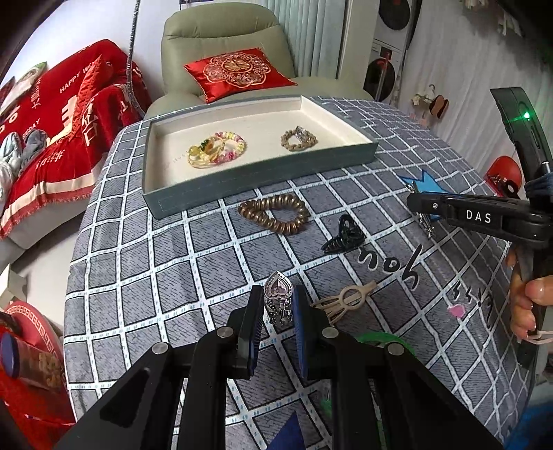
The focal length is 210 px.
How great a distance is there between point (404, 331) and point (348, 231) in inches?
3.79

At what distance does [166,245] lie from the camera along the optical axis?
0.174 meters

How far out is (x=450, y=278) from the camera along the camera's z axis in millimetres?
167

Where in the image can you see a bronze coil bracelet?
(275, 215)

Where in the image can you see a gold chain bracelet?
[299, 138]

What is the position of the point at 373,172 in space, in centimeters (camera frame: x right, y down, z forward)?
(12.8, -8.7, 26.0)

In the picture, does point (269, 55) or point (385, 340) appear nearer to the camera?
point (385, 340)

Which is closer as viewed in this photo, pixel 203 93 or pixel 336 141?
pixel 336 141

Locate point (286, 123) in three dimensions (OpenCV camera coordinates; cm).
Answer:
(1.3, -19.4, 32.8)

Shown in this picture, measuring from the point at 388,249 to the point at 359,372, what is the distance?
0.505 ft

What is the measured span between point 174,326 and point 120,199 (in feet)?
0.591

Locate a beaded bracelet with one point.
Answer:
(218, 149)

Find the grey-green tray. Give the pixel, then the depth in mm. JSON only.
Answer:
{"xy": [263, 177], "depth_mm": 213}

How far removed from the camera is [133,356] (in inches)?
4.50

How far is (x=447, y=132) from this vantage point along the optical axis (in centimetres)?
150.4

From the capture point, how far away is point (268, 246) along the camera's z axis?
18.0 centimetres

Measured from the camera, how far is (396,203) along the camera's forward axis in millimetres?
226

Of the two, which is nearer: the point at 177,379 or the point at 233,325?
the point at 177,379

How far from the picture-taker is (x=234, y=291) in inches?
6.06

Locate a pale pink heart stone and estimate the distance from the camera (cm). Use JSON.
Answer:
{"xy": [279, 287], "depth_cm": 13.3}

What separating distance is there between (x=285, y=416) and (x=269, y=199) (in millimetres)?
179

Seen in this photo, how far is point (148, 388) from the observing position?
4.5 centimetres

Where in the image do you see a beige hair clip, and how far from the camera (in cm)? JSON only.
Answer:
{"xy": [346, 299], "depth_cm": 15.1}
